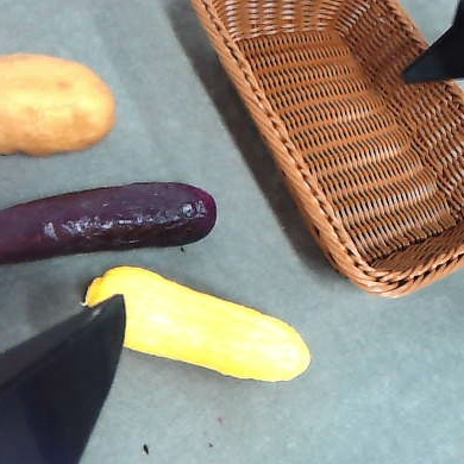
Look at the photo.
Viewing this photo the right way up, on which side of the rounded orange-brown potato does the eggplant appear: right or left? Right
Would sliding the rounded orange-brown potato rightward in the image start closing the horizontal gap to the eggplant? Yes
